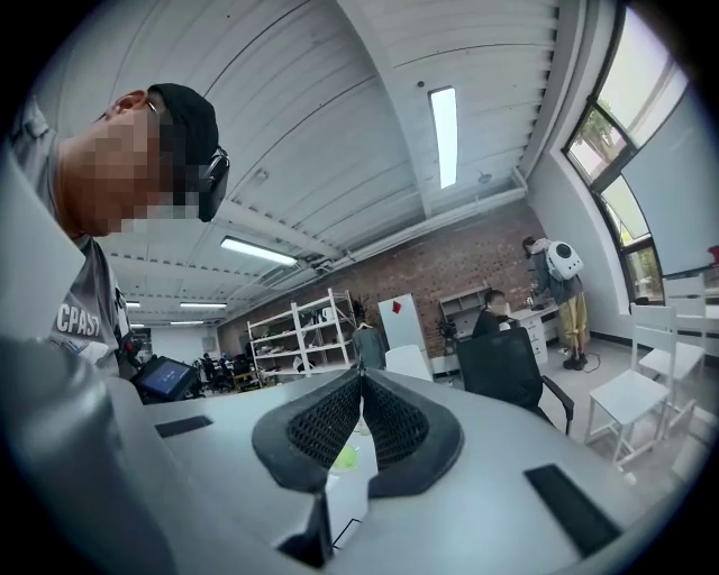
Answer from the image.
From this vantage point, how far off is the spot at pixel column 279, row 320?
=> about 400 cm
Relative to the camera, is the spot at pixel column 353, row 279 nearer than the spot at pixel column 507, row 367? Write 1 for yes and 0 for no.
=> 0
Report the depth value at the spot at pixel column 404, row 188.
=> about 214 cm
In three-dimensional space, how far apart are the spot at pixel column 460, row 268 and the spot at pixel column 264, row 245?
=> about 339 cm
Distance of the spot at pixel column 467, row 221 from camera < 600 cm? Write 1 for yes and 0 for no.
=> 1
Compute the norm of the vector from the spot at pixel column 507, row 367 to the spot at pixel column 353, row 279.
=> about 305 cm
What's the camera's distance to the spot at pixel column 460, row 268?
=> about 267 cm
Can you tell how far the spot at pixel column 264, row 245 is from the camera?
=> about 264 cm
